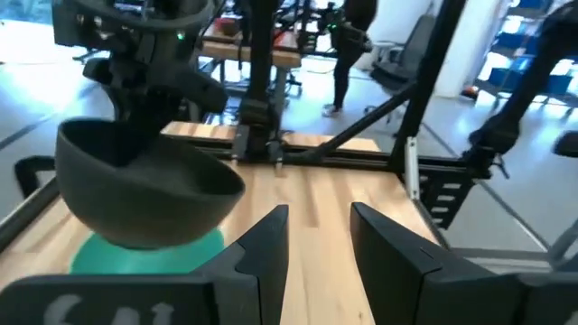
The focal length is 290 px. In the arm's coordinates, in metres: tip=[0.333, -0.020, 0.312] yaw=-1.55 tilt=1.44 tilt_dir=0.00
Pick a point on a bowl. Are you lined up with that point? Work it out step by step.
Bowl: at (144, 189)
Where the gripper would land if it went straight down: below the image
Gap right in the image ≈ -0.098 m
Gap up in the image ≈ 0.066 m
Image right, in the arm's axes = (cos(yaw), sin(yaw)) = (cos(-1.55), sin(-1.55)) = (0.021, -1.000)
Image up, in the arm's axes = (-sin(yaw), cos(yaw)) = (1.000, 0.021)
Move = gap right * image right + gap up * image up = -0.098 * (0.021, -1.000) + 0.066 * (1.000, 0.021) = (0.064, 0.099) m
Goal = tip + move = (0.333, -0.020) + (0.064, 0.099) = (0.397, 0.079) m
Length of the move = sqrt(0.064^2 + 0.099^2) = 0.118 m
Lined up (within 0.02 m)? 0.118 >= 0.02, so no
